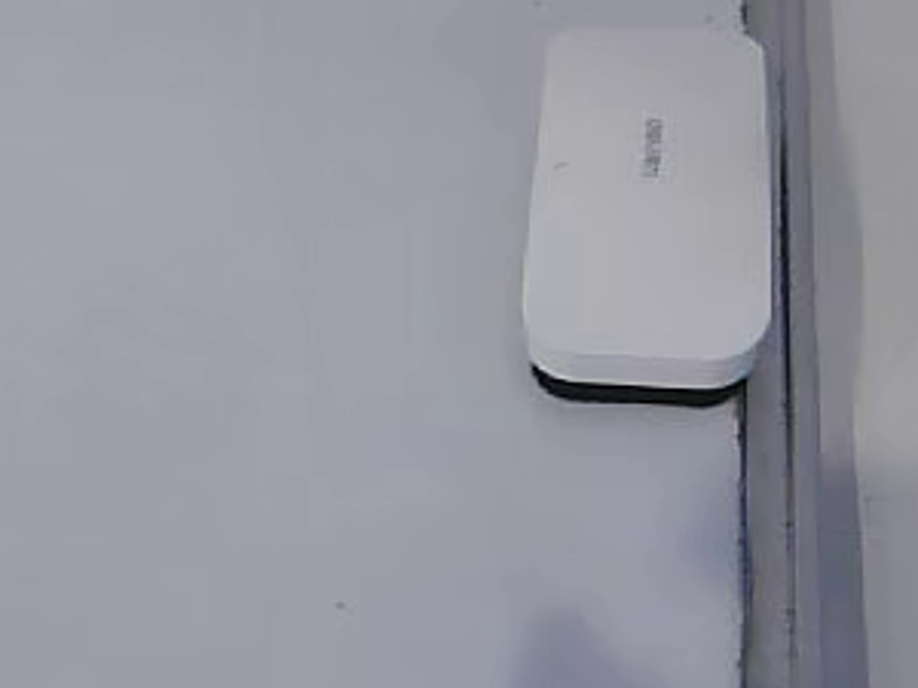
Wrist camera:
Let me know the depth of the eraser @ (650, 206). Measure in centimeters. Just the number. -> 40.2
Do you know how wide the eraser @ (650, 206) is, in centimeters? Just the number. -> 6.4
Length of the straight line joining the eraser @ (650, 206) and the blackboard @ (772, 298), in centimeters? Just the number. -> 4.3
